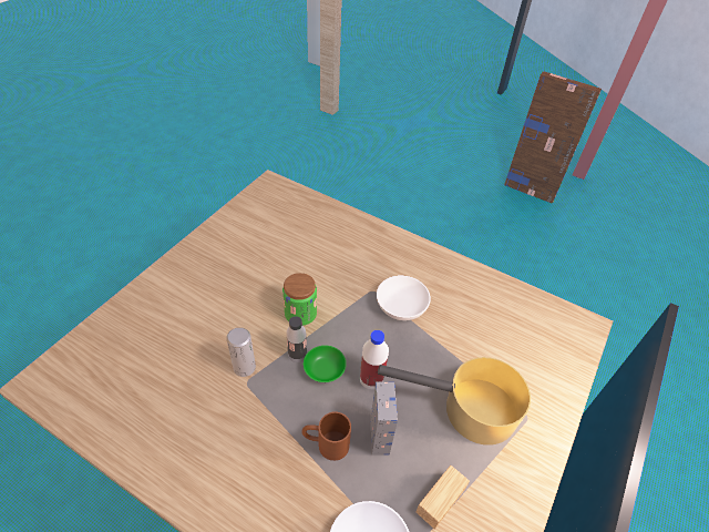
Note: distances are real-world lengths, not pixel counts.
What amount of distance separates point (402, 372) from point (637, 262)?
6.505 ft

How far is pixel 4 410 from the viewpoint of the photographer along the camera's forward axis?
193.1 cm

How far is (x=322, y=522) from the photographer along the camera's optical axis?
103.7cm

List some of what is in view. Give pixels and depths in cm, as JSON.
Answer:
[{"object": "can", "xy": [240, 351], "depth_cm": 116.5}, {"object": "mug", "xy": [332, 431], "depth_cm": 116.1}, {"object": "bottle", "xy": [296, 340], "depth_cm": 121.1}]

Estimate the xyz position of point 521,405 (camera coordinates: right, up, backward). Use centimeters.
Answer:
(37.7, -31.5, -118.6)

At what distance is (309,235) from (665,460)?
154.7cm

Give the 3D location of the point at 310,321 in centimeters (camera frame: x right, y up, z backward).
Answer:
(-11.3, -14.4, -135.3)

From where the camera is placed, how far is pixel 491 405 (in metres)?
1.224

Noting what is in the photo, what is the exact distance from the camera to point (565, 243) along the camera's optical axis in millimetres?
2679

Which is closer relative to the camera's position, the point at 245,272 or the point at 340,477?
the point at 340,477

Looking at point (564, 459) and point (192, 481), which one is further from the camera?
point (564, 459)

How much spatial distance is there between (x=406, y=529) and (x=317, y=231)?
2.875 feet

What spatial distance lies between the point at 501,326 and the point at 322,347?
0.478 meters

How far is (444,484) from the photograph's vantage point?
1051mm

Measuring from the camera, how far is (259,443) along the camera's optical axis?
1139 mm

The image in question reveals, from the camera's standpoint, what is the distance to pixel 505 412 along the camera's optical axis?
3.976 feet

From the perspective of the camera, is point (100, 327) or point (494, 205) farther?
point (494, 205)

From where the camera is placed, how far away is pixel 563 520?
1328mm
